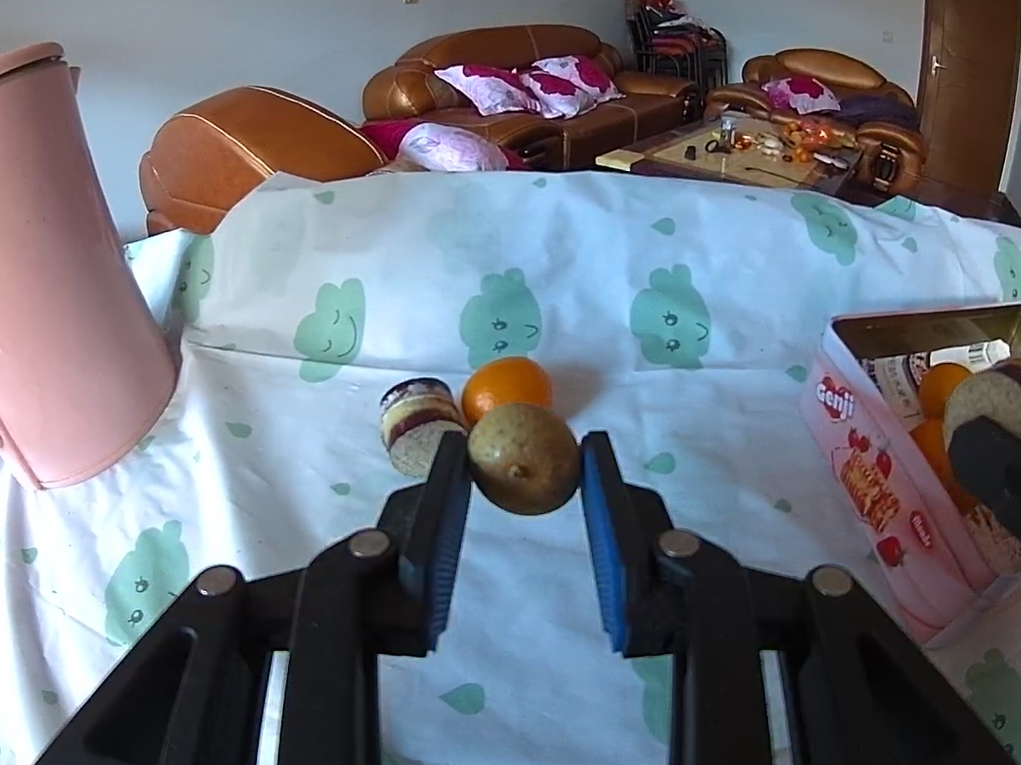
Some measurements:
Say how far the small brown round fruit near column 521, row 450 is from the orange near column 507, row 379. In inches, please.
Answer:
4.2
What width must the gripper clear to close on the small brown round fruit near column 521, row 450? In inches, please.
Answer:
0.9
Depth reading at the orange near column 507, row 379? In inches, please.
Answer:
8.3
